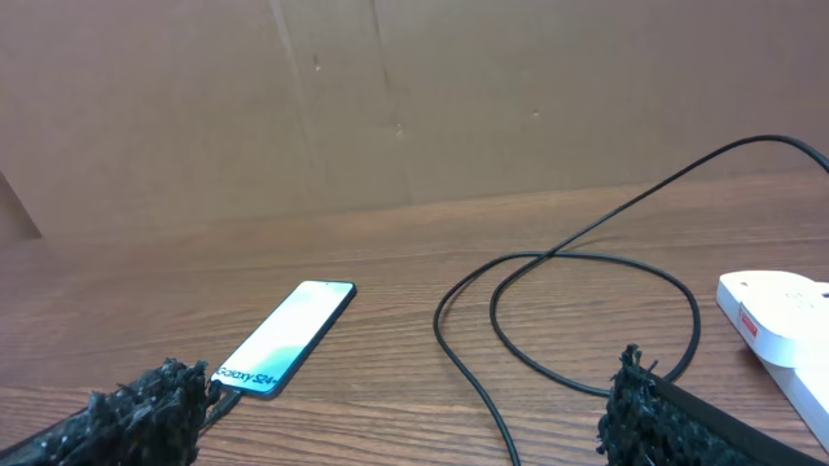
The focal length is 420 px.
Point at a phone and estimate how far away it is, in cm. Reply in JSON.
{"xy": [257, 370], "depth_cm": 37.6}
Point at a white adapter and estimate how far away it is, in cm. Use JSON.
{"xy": [772, 302], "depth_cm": 27.1}
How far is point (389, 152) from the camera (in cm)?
63.4
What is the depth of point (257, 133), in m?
0.664
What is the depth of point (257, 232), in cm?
69.0
